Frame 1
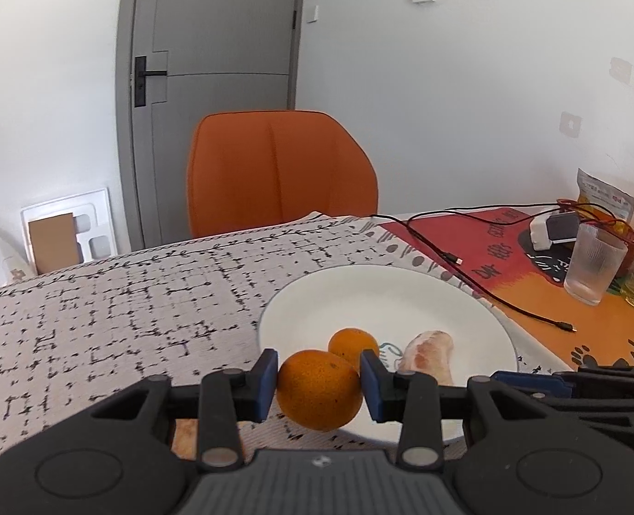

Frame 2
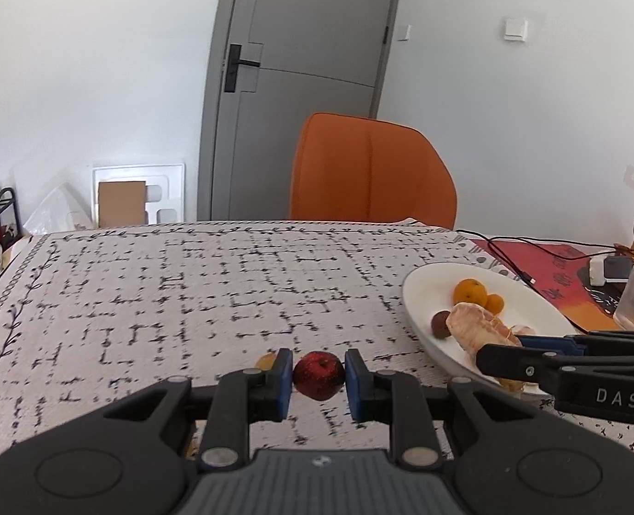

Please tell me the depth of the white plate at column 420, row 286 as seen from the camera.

Roughly 33.4 cm from the viewpoint.

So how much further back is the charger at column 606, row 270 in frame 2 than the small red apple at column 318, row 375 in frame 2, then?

It's 37.9 cm deeper.

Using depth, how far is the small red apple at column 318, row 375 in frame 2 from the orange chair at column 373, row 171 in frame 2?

They're about 76.9 cm apart.

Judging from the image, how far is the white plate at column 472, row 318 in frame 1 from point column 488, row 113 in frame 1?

I get 74.9 cm.

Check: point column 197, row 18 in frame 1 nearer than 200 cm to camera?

yes

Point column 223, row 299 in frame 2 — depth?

I'd say 30.7 cm.

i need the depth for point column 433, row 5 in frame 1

Roughly 81.2 cm.

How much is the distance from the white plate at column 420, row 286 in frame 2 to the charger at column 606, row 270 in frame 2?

The distance is about 50.5 cm.

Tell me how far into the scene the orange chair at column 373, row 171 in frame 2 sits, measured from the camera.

About 83.3 cm.

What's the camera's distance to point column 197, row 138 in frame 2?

147.3 cm.

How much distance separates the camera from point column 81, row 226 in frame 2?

It's about 123.8 cm away.

